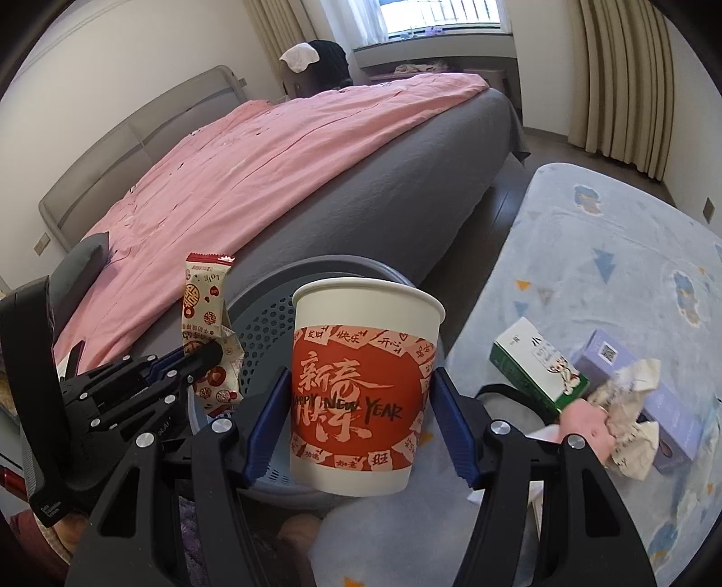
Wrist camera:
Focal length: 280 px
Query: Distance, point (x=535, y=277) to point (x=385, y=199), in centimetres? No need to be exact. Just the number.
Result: 28
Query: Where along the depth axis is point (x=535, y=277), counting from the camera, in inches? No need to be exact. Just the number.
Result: 10
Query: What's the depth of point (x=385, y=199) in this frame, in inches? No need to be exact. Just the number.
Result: 17
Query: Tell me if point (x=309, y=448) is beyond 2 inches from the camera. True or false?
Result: True.
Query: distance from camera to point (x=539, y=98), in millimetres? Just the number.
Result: 1139
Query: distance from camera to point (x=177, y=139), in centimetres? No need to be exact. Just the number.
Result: 145
